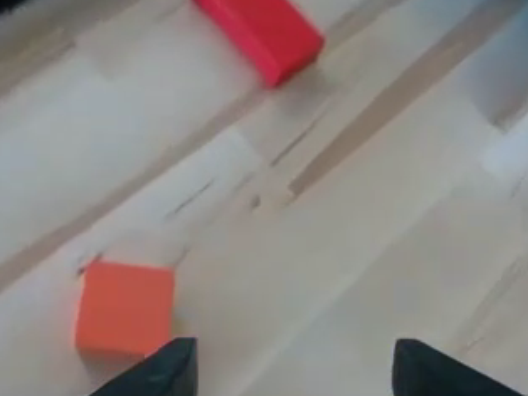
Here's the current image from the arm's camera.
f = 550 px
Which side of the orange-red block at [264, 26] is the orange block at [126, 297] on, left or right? left
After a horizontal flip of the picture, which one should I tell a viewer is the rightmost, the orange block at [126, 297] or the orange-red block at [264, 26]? the orange block
